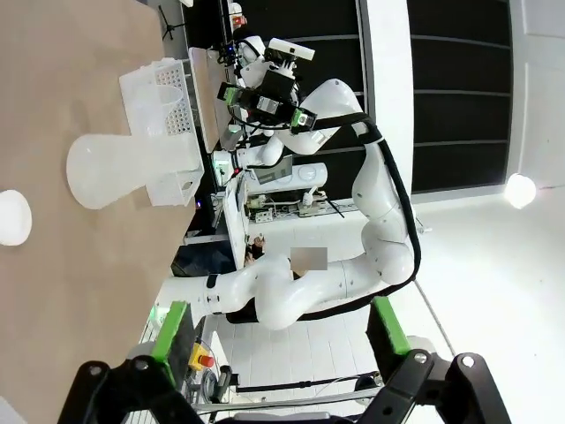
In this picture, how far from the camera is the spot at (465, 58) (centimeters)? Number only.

355.4

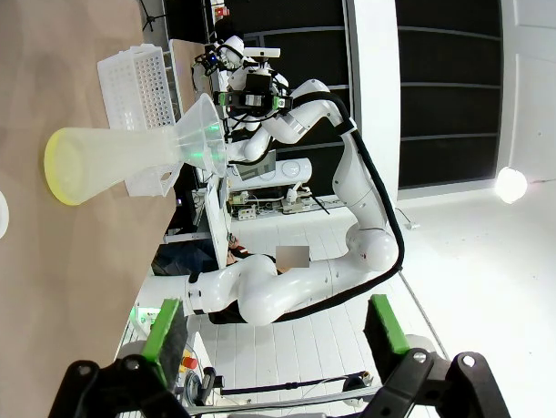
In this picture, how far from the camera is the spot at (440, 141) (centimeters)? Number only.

444.9

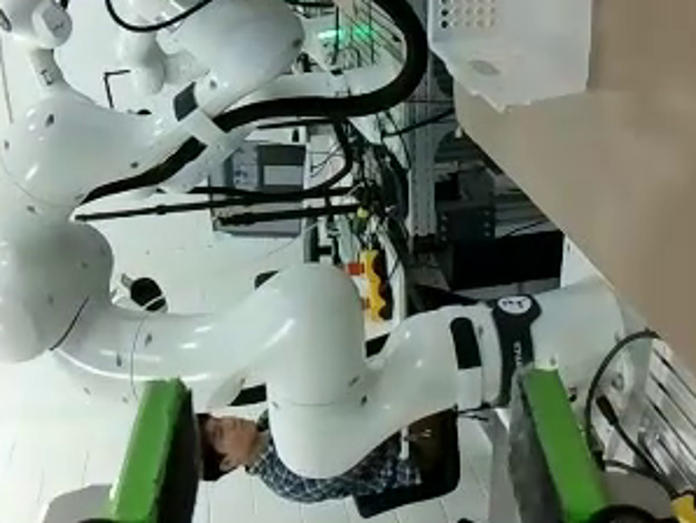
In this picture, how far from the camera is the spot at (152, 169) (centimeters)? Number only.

86.5

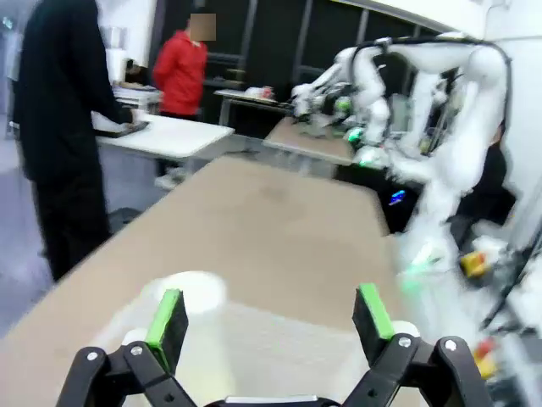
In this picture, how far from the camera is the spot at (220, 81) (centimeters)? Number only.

442.5

